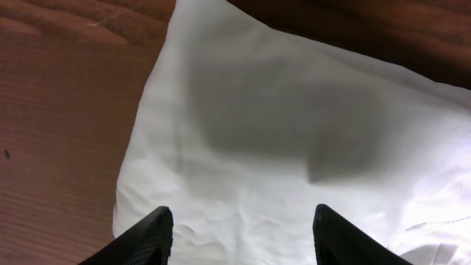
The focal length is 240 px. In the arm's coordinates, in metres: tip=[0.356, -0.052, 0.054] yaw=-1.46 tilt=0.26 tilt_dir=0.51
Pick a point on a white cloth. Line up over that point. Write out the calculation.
White cloth: pixel (287, 125)
Spot straight below the gripper: (245, 168)
Error right in the picture ≈ 0.024 m
Error up in the picture ≈ 0.027 m
Picture right, in the arm's axes = (cos(yaw), sin(yaw)) = (cos(-1.46), sin(-1.46)) = (0.111, -0.994)
Picture up, in the arm's axes = (-sin(yaw), cos(yaw)) = (0.994, 0.111)
Move = error right × picture right + error up × picture up = 0.024 × (0.111, -0.994) + 0.027 × (0.994, 0.111) = (0.030, -0.021) m
Target = tip + move = (0.356, -0.052) + (0.030, -0.021) = (0.386, -0.073) m
Distance to move = √(0.030² + (-0.021)²) = 0.037 m
Lined up to begin with (within 0.02 m)? 0.037 ≥ 0.02, so no
